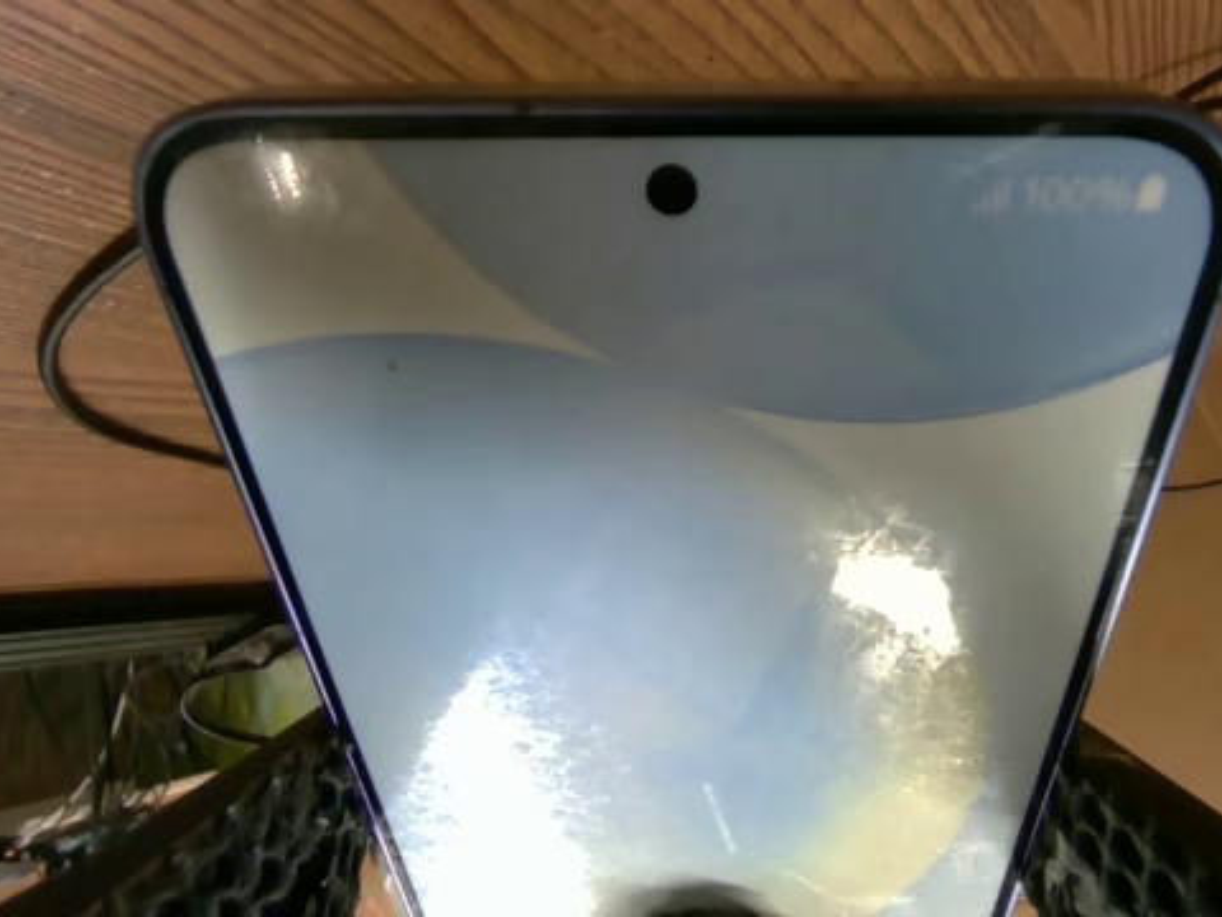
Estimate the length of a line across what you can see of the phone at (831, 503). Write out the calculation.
Real size ≈ 7.6 cm
Edges: (249, 507), (1150, 502)
Apparent size = sqrt((1150 - 249)^2 + (507 - 502)^2) = 901 px
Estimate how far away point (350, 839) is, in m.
0.09
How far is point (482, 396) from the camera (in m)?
0.07
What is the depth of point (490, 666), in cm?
8.0
